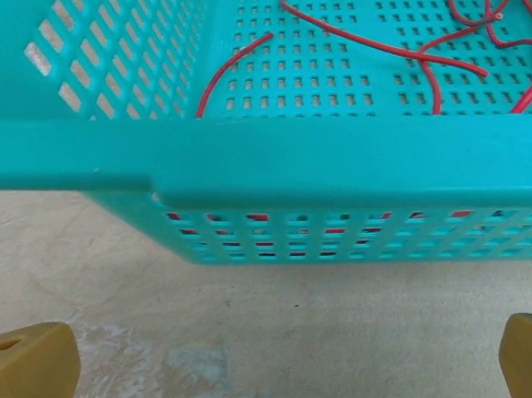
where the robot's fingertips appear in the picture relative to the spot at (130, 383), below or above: above
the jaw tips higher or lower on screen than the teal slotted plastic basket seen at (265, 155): lower
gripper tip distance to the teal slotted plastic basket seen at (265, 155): 48 mm
